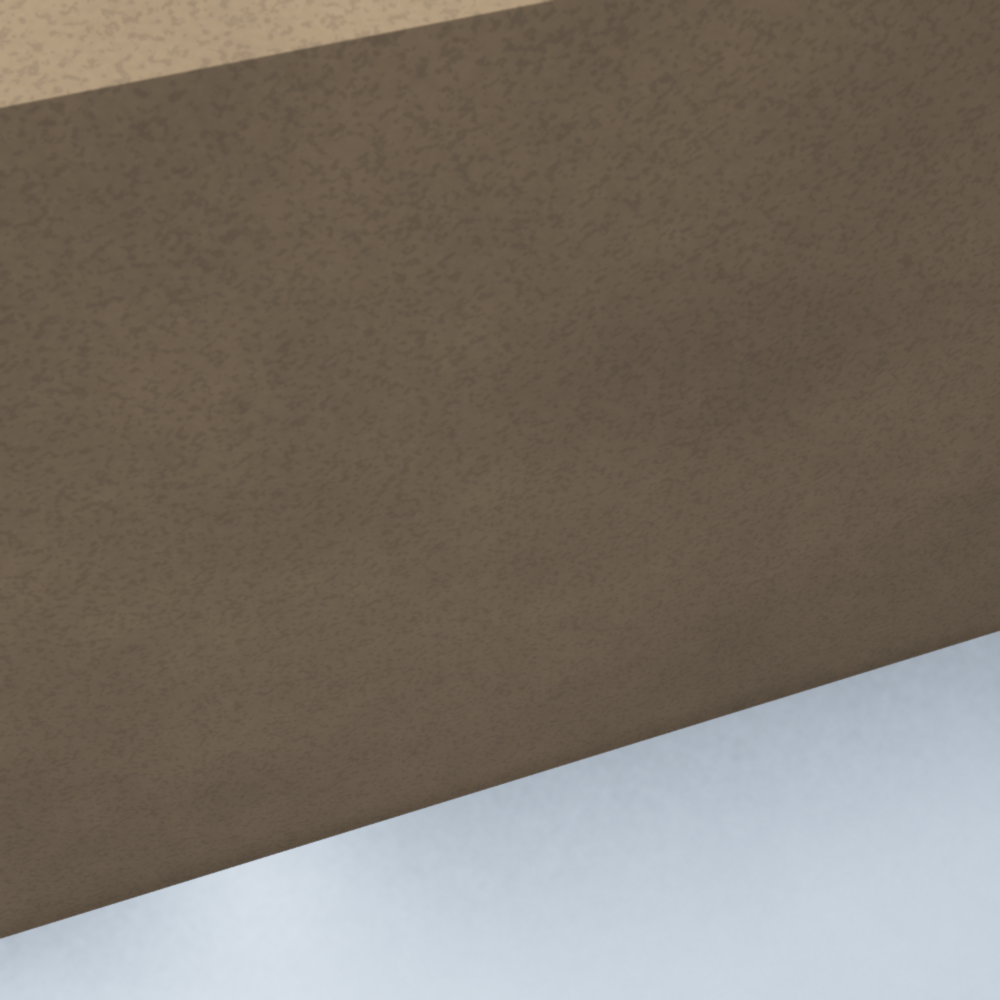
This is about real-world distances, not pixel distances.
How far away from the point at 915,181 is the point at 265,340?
0.223ft

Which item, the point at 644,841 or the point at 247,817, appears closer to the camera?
the point at 247,817

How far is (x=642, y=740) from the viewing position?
262mm

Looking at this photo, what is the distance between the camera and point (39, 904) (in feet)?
0.762

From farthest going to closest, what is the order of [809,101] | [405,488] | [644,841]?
[644,841], [405,488], [809,101]

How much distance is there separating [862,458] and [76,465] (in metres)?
0.106

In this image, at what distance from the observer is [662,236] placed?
141 millimetres

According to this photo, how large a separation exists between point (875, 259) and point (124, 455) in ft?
0.269

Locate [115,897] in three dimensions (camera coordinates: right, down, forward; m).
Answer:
(-0.064, 0.066, 0.241)

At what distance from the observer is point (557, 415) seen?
16.2 cm

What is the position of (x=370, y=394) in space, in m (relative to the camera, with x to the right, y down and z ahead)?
(-0.013, -0.011, 0.147)

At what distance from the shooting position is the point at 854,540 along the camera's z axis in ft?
0.717

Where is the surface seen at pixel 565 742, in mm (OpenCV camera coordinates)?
(11, 42, 250)

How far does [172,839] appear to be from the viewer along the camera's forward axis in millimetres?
228

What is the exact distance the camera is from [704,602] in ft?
0.719

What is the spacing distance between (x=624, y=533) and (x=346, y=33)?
0.096 metres

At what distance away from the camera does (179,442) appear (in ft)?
0.471

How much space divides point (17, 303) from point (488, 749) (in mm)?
139

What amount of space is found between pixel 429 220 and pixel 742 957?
6.28 inches

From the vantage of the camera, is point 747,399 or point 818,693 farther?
point 818,693

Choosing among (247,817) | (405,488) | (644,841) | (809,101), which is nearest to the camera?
(809,101)

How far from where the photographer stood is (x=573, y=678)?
0.745 feet
